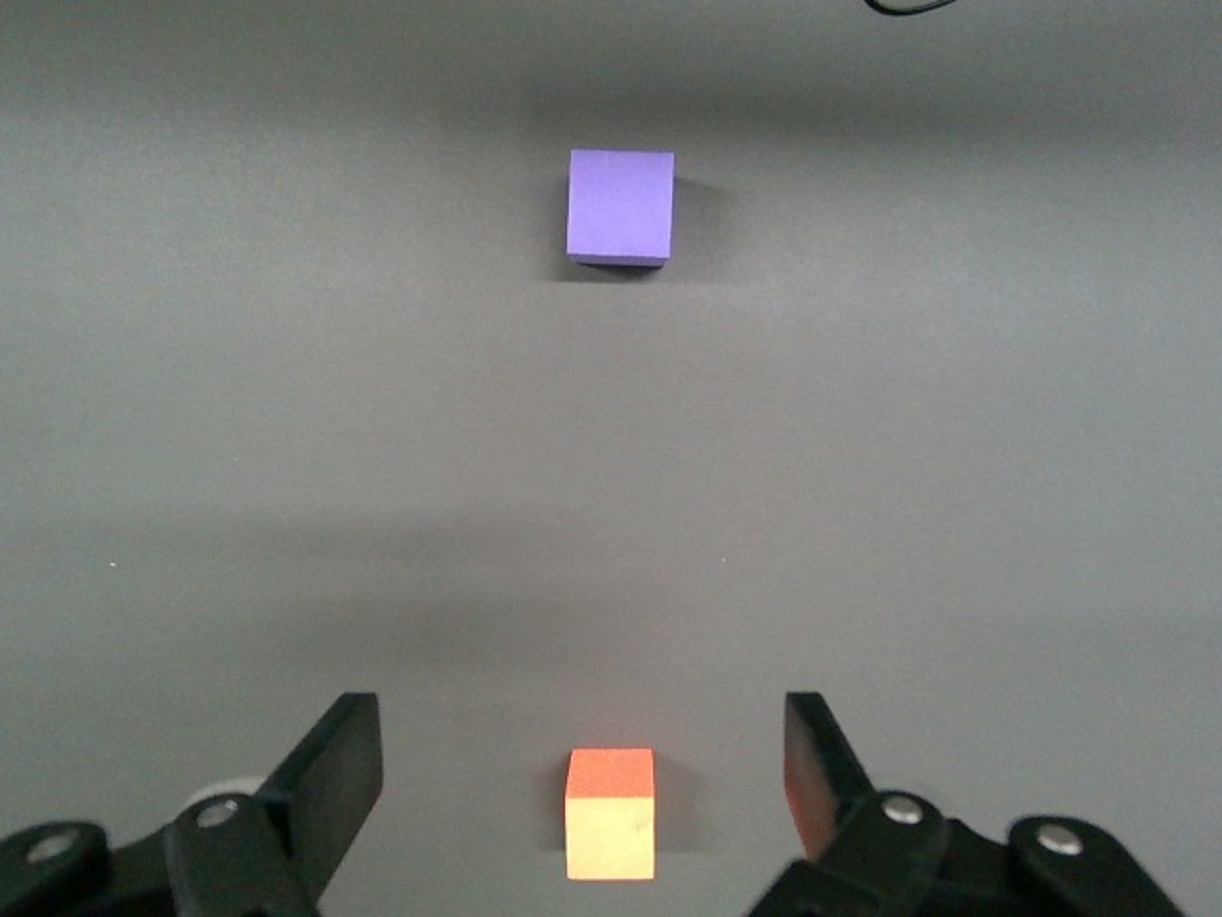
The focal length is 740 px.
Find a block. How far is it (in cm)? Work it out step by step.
Pixel: (621, 190)
Opposite edges: (618, 263), (622, 151)
Size in pixels = √((622 − 618)² + (263 − 151)²) = 112 px
True size ≈ 6.5 cm
Distance from the camera = focal length × true size / size in pixels = 740 × 6.5 / 112 = 42.9 cm
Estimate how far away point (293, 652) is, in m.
0.55
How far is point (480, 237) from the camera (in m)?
0.50
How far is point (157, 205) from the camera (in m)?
0.50
